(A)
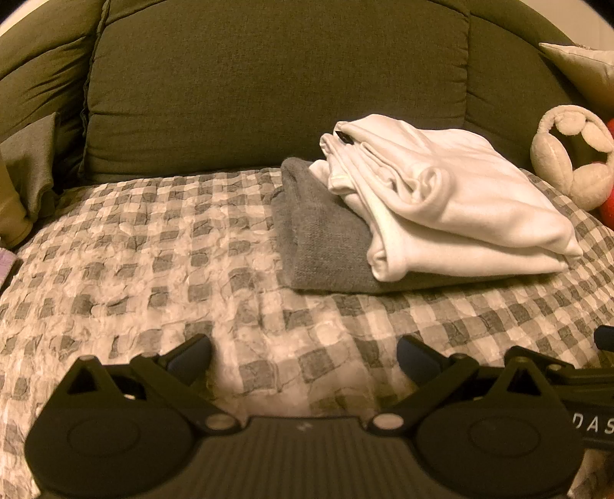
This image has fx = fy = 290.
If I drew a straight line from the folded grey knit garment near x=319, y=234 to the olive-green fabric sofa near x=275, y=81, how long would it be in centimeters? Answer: 20.7
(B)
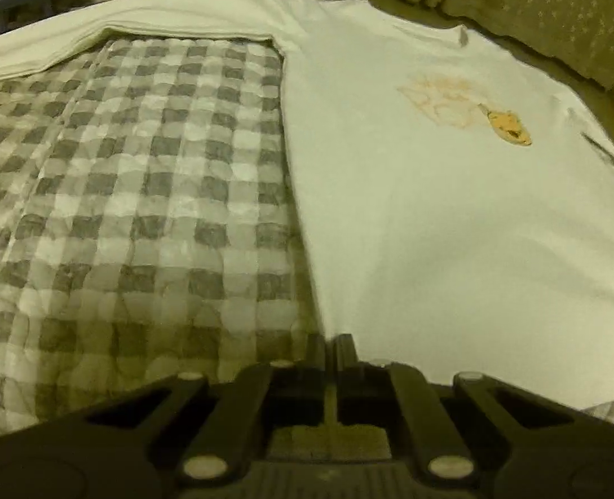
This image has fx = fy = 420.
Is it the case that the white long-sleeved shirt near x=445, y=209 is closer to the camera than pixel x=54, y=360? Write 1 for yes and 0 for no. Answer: 0
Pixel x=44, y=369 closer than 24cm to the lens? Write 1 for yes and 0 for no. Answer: 1
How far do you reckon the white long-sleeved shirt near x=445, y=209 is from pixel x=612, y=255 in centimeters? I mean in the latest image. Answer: 15.4
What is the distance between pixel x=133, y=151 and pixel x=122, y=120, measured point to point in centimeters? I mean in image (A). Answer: 4.6
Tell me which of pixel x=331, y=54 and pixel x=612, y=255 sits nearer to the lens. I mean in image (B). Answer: pixel x=612, y=255
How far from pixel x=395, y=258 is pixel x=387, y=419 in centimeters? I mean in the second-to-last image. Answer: 8.6
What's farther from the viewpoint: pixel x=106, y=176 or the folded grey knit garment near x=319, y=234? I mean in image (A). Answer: pixel x=106, y=176
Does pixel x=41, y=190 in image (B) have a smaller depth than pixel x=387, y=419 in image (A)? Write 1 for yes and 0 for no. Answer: 0
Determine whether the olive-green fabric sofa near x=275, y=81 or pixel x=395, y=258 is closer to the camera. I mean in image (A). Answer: pixel x=395, y=258
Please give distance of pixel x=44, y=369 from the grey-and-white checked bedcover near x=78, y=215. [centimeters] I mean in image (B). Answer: 8.8
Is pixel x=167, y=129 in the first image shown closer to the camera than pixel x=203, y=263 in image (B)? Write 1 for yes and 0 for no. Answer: 0
